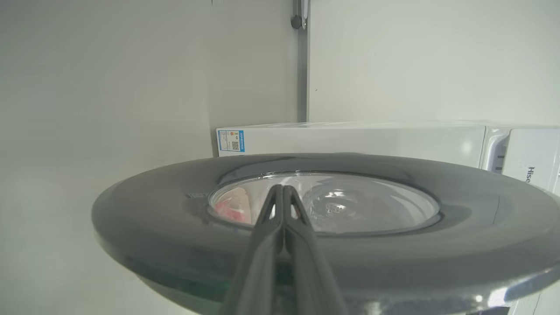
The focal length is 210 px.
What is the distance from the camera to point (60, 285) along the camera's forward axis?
1.178 feet

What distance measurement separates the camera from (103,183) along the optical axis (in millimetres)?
411

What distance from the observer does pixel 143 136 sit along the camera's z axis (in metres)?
0.470

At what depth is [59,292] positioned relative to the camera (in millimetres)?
358

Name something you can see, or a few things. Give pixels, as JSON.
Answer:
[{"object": "washing machine door", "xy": [153, 210]}]
